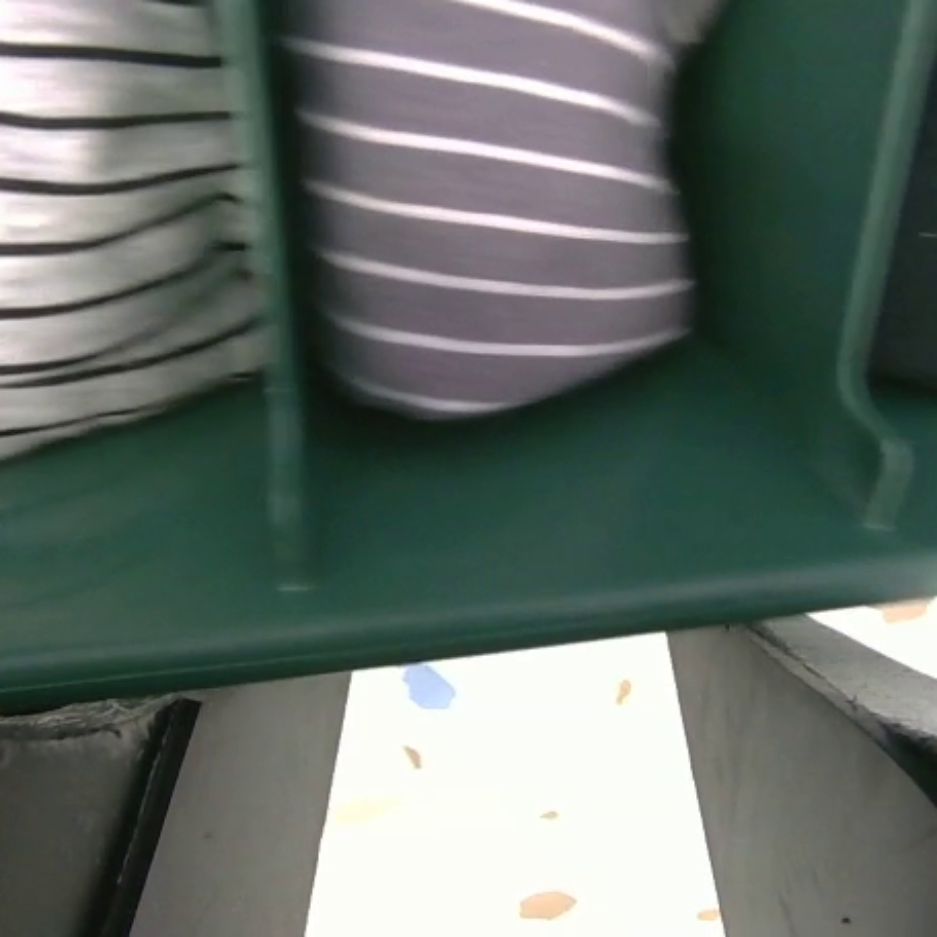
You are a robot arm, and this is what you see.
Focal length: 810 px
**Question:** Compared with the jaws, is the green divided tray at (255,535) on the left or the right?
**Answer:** Left

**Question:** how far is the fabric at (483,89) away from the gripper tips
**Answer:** 3.5 in

